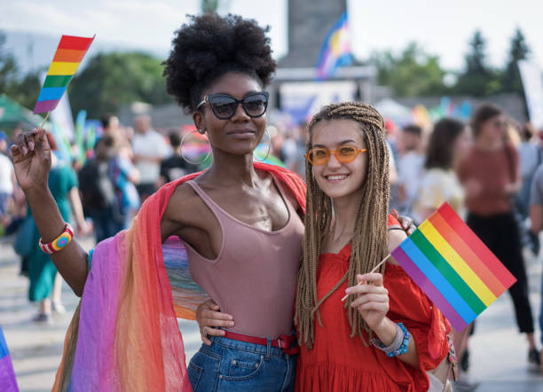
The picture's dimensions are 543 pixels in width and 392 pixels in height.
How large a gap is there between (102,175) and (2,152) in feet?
15.4

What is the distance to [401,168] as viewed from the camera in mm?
6383

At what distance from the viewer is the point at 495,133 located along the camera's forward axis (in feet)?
15.4

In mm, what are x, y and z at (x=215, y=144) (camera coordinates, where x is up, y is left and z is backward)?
(208, 226, -2211)

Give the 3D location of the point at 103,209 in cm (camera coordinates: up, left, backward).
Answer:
(-17, 211, -693)

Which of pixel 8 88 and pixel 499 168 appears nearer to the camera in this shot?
pixel 499 168

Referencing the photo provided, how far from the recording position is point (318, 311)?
6.52ft

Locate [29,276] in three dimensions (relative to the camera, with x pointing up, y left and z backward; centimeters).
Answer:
(-84, 253, -577)

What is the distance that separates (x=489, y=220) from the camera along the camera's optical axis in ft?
15.0

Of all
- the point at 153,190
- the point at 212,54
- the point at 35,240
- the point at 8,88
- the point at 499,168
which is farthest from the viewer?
the point at 8,88

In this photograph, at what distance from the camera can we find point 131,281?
206cm

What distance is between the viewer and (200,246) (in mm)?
2135

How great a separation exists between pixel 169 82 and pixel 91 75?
6083 centimetres

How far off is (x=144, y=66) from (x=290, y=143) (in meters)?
59.0

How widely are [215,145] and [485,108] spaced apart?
327 cm

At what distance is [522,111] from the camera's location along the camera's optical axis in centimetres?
3988

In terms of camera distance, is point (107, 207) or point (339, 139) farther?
point (107, 207)

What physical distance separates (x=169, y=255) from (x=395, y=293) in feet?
3.13

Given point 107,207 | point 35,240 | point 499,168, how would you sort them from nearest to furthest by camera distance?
1. point 499,168
2. point 35,240
3. point 107,207

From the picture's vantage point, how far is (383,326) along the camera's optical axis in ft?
6.02

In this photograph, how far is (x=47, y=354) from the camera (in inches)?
196

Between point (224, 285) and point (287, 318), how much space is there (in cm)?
28

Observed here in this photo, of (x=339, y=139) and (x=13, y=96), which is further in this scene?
(x=13, y=96)
